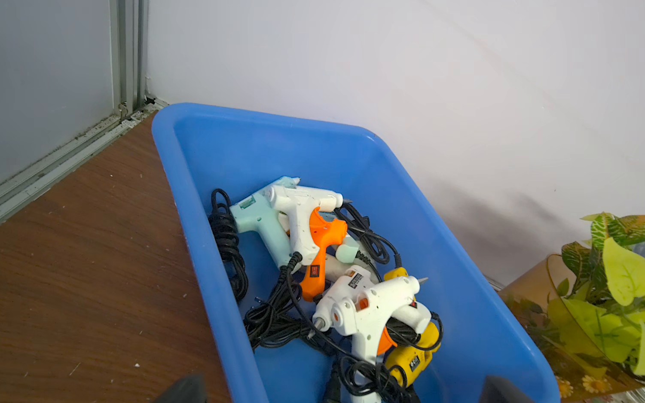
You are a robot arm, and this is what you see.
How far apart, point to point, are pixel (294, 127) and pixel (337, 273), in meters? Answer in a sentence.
The actual distance between pixel (294, 127) and pixel (337, 273) is close to 0.180m.

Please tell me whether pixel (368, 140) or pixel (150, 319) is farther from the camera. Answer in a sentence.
Of the two, pixel (368, 140) and pixel (150, 319), the farther is pixel (368, 140).

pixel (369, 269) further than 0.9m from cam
no

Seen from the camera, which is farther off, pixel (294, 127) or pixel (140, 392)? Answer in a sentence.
From the camera's viewpoint, the farther of pixel (294, 127) and pixel (140, 392) is pixel (294, 127).

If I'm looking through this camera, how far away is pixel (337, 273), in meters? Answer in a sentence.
Pixel (337, 273) is at a depth of 0.359m.

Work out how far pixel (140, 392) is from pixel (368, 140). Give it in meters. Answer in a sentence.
Pixel (368, 140) lies at a distance from pixel (140, 392) of about 0.378m.

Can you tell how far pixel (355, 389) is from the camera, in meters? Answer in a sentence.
The depth of pixel (355, 389) is 0.258m.

